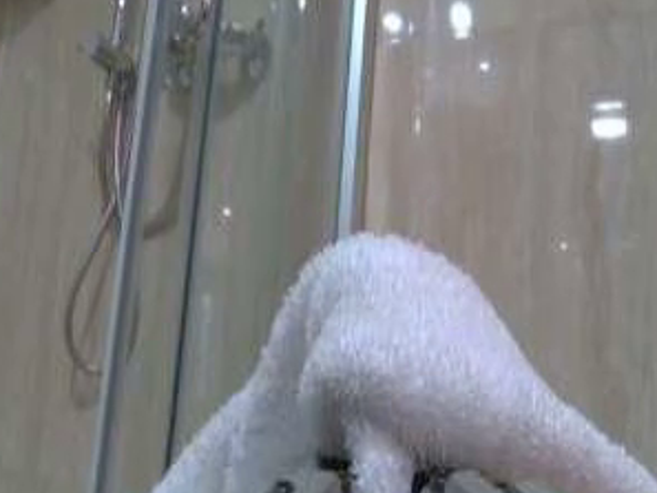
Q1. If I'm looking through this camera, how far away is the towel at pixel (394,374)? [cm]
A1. Maybe 18.1 cm.

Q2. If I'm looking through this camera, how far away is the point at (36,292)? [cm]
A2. Maybe 142.7 cm.

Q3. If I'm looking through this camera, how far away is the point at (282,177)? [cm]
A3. Maybe 124.1 cm.

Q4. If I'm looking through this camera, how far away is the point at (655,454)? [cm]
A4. Maybe 92.9 cm.

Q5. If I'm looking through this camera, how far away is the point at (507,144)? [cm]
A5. Maybe 109.5 cm.

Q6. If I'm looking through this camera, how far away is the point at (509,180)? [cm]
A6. Maybe 108.2 cm.

